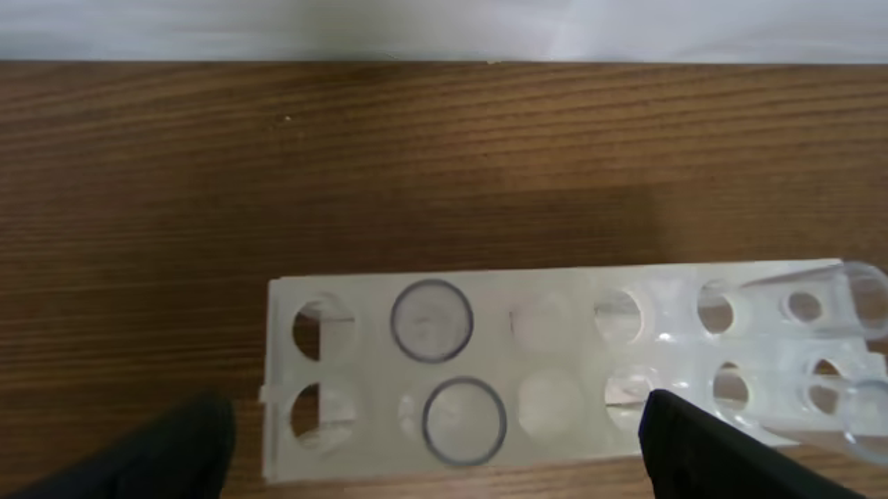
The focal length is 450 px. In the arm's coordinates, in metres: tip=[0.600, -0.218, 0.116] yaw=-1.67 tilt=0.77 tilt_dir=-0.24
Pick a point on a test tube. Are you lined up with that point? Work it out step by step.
Test tube: at (819, 409)
Going straight down, the gripper lands at: (426, 409)
Gap right in the image ≈ 0.117 m
Gap up in the image ≈ 0.003 m
Image right, in the arm's axes = (cos(yaw), sin(yaw)) = (cos(-1.67), sin(-1.67)) = (-0.099, -0.995)
Image up, in the arm's axes = (-sin(yaw), cos(yaw)) = (0.995, -0.099)
Move = gap right · image right + gap up · image up = 0.117 · (-0.099, -0.995) + 0.003 · (0.995, -0.099) = (-0.009, -0.117) m
Target = tip + move = (0.600, -0.218) + (-0.009, -0.117) = (0.591, -0.335) m
Distance to move = √((-0.009)² + (-0.117)²) = 0.117 m
Lined up (within 0.02 m)? 0.117 ≥ 0.02, so no
